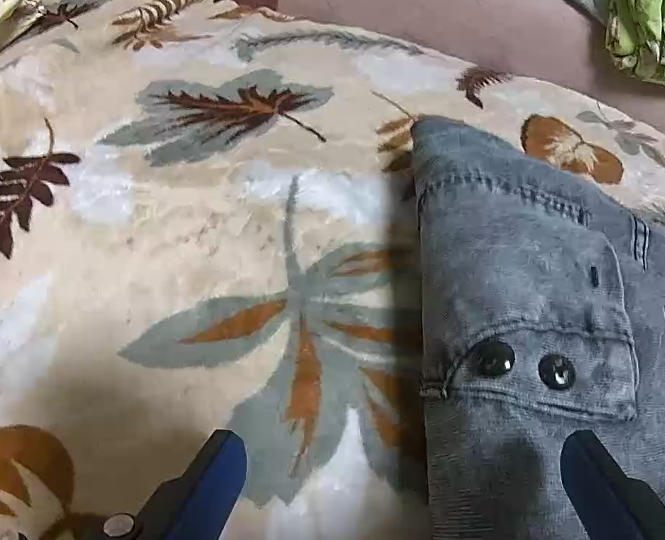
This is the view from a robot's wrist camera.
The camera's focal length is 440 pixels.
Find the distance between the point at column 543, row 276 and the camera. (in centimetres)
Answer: 15.4
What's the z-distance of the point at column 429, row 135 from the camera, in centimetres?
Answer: 23.1
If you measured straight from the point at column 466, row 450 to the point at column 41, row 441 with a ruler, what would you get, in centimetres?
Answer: 15.4
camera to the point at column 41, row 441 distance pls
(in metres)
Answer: 0.129
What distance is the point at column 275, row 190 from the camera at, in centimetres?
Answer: 22.1
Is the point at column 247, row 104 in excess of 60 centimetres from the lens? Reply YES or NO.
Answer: NO
